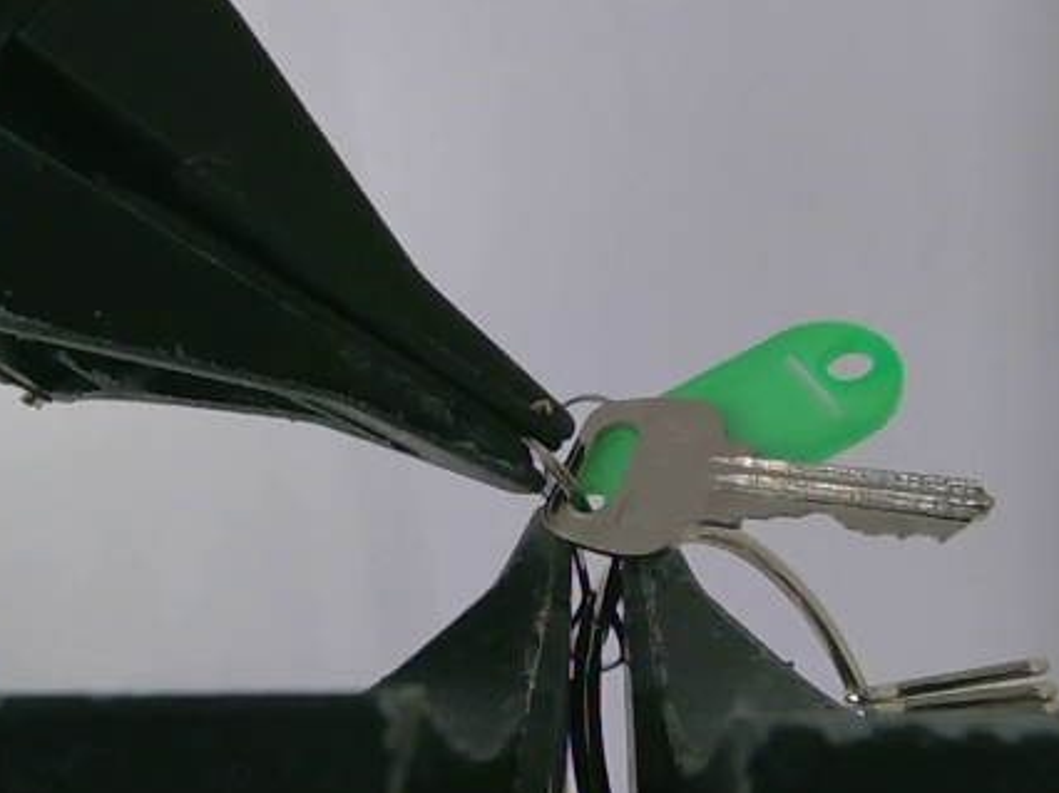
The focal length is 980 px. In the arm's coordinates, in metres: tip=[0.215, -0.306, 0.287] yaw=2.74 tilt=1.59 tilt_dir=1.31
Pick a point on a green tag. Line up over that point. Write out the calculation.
Green tag: at (811, 391)
Spot straight below the gripper: right of the picture
Error right in the picture: about -0.019 m
Error up in the picture: about -0.009 m
Picture right, in the arm's axes = (cos(yaw), sin(yaw)) = (cos(2.74), sin(2.74)) = (-0.920, 0.391)
Picture up, in the arm's axes = (-sin(yaw), cos(yaw)) = (-0.391, -0.920)
Move = error right * picture right + error up * picture up = -0.019 * (-0.920, 0.391) + (-0.009) * (-0.391, -0.920) = (0.021, 0.001) m
Target = tip + move = (0.215, -0.306) + (0.021, 0.001) = (0.236, -0.305) m
Distance to move = sqrt(0.021^2 + 0.001^2) = 0.021 m
Lined up before the move (within 0.02 m)? 0.021 >= 0.02, so no
